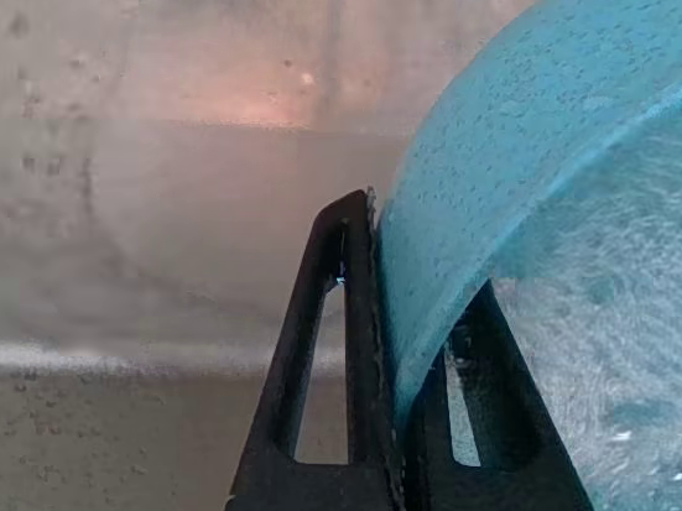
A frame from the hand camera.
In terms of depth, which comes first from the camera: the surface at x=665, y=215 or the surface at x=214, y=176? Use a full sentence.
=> Comparing how far the surface at x=665, y=215 and the surface at x=214, y=176 are from the camera, the nearer is the surface at x=665, y=215.
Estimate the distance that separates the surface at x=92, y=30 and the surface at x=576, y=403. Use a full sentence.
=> In the real scene, the surface at x=92, y=30 and the surface at x=576, y=403 are separated by 27.1 cm, point to point.
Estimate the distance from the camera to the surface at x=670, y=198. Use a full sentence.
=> Looking through the camera, the surface at x=670, y=198 is about 14.6 cm away.
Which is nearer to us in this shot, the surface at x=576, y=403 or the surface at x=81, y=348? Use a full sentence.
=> The nearer to the camera, of the surface at x=576, y=403 and the surface at x=81, y=348, is the surface at x=576, y=403.
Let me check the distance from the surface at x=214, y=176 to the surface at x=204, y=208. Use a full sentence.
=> The surface at x=214, y=176 and the surface at x=204, y=208 sit about 1.6 cm from each other.
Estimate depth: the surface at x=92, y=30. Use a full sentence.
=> Relative to the camera, the surface at x=92, y=30 sits at a depth of 34.2 cm.
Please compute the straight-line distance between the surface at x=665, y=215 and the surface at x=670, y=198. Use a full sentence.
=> Going straight from the surface at x=665, y=215 to the surface at x=670, y=198 covers 0.3 cm.
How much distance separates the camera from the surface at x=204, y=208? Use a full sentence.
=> Looking through the camera, the surface at x=204, y=208 is about 38.4 cm away.
